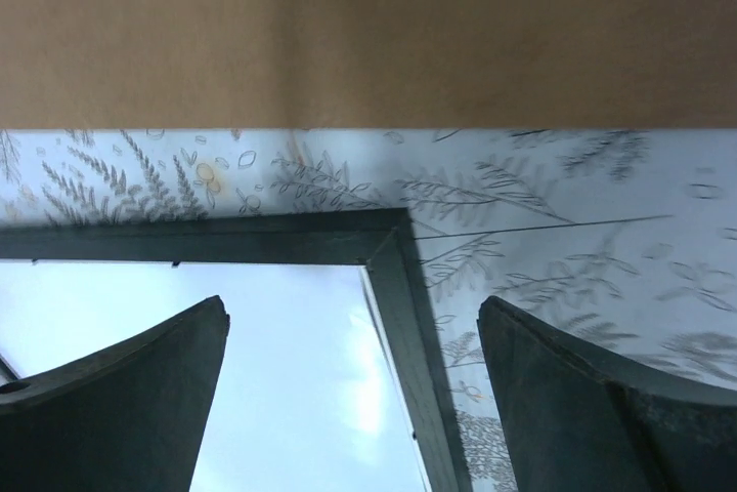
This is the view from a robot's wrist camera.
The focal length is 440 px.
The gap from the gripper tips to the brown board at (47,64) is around 165 millimeters.
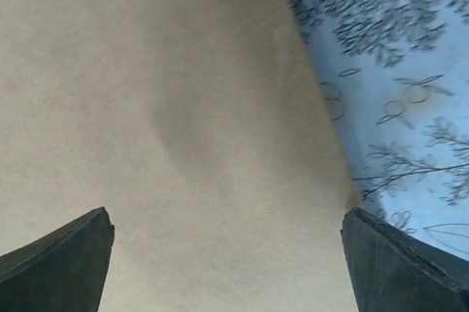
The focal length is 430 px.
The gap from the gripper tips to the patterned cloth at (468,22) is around 96 millimeters.
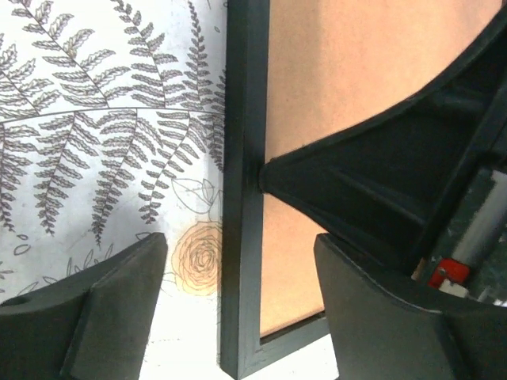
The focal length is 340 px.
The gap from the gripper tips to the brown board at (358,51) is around 155 millimeters.
